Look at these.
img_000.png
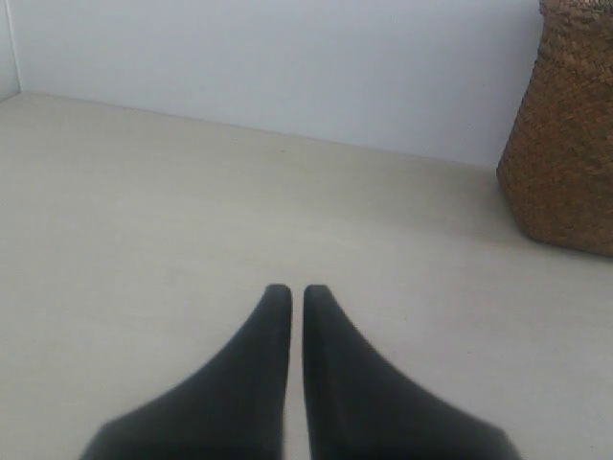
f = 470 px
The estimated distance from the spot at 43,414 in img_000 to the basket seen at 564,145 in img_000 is 19.3 inches.
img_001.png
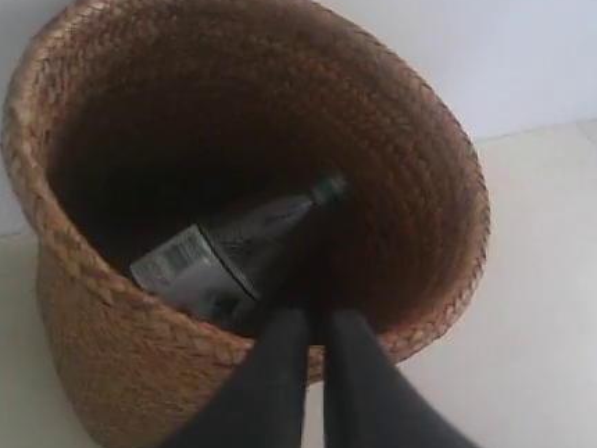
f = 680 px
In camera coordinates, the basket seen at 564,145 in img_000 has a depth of 18.5 inches.
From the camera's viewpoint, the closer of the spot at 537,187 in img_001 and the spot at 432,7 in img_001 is the spot at 432,7 in img_001.
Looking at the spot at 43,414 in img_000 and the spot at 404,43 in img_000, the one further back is the spot at 404,43 in img_000.
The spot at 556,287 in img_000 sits 18.0 inches from the camera.
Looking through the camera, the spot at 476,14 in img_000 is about 22.6 inches away.
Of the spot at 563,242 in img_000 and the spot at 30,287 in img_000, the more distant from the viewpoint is the spot at 563,242 in img_000.
